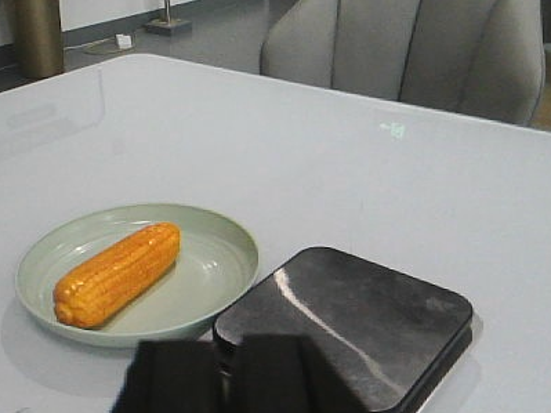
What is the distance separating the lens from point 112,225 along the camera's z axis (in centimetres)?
61.7

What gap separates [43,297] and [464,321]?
313 millimetres

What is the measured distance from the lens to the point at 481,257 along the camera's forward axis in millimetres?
610

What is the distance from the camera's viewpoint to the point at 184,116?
0.930m

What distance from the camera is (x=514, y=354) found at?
0.497 metres

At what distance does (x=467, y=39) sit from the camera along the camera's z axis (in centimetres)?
116.3

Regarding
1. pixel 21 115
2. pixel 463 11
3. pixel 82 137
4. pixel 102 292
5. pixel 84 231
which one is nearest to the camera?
pixel 102 292

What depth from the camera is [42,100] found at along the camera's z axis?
992mm

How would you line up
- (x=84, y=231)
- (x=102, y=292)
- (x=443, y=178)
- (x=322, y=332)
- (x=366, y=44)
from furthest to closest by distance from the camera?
(x=366, y=44)
(x=443, y=178)
(x=84, y=231)
(x=102, y=292)
(x=322, y=332)

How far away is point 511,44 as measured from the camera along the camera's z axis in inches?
42.60

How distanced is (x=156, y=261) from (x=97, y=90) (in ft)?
1.874

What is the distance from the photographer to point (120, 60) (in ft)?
3.878

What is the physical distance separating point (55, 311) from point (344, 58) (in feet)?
2.976

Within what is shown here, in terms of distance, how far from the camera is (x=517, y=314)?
21.21 inches

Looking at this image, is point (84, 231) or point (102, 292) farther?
point (84, 231)

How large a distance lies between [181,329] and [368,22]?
0.920 meters

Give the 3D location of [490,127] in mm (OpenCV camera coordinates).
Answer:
(267, -99, 885)

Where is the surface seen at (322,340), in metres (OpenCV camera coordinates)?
(0.030, 0.086, 0.444)

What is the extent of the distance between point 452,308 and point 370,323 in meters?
0.060

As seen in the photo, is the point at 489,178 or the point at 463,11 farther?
the point at 463,11

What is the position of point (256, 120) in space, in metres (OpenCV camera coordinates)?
(-0.026, -0.115, 0.913)

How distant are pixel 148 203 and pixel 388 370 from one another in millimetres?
297
